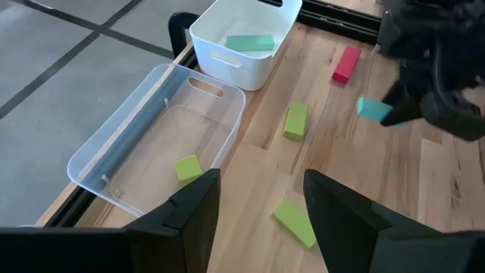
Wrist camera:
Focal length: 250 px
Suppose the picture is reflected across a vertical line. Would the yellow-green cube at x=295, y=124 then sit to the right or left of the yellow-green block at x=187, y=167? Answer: Left.
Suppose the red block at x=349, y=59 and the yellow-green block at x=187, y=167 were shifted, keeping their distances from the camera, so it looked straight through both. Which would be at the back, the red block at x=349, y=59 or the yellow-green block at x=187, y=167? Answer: The red block.
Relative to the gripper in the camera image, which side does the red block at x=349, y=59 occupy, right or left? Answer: Right.
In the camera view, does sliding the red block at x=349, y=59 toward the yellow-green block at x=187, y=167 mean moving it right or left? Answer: Left.
